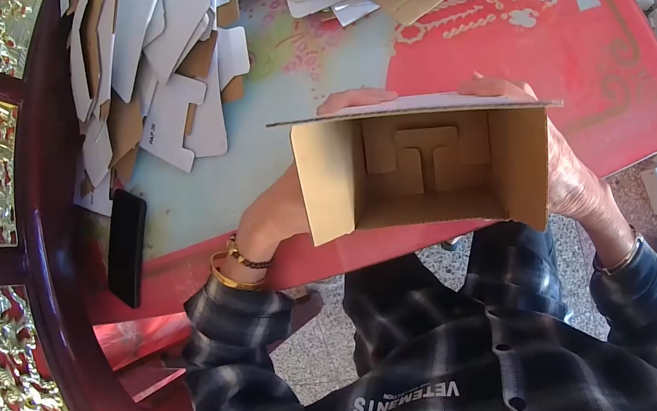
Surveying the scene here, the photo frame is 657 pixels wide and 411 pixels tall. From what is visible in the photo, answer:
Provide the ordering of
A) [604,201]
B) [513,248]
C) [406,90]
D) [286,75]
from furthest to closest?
[513,248]
[286,75]
[406,90]
[604,201]

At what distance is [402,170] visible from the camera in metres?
0.290

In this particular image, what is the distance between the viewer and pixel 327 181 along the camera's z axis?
0.216m

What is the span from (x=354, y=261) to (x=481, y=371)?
0.632 feet

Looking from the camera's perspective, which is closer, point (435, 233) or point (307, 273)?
point (435, 233)

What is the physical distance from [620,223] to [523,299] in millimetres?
274

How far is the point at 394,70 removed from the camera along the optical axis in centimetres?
31.5

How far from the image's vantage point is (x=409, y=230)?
30.0 cm

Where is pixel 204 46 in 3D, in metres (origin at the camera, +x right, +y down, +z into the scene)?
(-0.145, -0.171, 0.324)

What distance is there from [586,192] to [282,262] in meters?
0.288

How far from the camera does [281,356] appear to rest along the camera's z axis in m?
1.256

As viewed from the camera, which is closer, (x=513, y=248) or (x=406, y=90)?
(x=406, y=90)

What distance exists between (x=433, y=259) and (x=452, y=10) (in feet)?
3.034

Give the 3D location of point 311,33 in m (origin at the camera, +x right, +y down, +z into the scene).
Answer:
(-0.026, -0.194, 0.344)

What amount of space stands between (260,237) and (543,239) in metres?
0.524

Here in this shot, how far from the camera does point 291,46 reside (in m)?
0.351

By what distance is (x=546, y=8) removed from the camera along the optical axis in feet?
0.848

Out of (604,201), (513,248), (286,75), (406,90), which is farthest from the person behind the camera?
(513,248)

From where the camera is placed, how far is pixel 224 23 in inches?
12.64

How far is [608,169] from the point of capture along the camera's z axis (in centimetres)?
24.2

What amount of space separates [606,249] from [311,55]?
37.0 centimetres

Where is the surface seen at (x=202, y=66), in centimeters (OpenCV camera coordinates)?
(-14.8, -15.1, 33.4)

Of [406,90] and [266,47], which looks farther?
[266,47]
